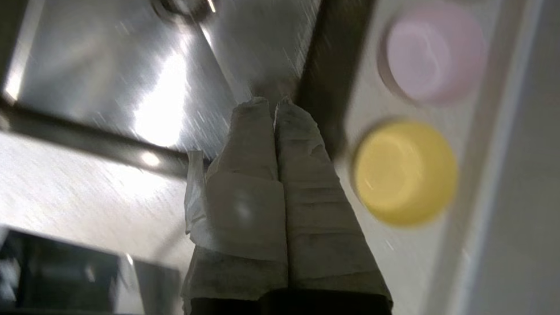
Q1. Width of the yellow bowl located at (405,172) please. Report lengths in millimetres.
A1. Approximately 123 mm.

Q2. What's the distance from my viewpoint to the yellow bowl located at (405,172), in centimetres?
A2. 45.3 cm from the camera.

